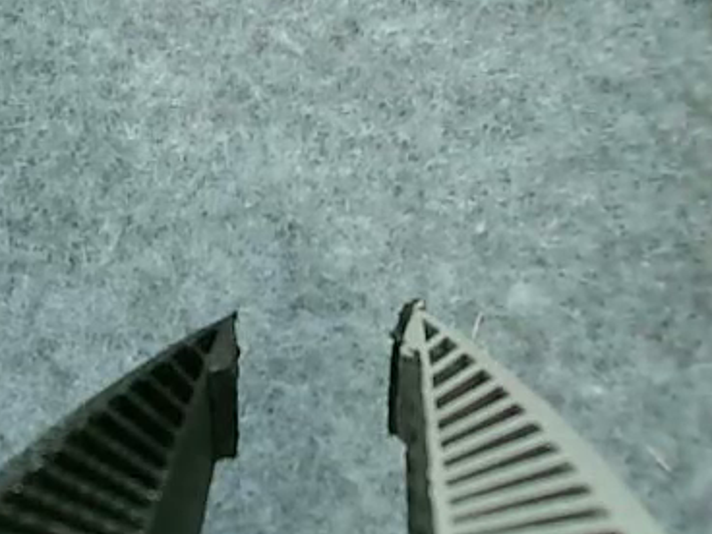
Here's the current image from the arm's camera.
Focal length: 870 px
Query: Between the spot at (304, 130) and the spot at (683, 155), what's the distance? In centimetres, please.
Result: 6.4
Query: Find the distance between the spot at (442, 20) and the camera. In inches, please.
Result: 6.3
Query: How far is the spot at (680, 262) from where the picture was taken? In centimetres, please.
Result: 14.5
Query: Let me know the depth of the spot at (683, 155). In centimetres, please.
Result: 14.9
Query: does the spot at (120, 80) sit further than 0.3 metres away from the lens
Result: No
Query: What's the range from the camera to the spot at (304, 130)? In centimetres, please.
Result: 15.7
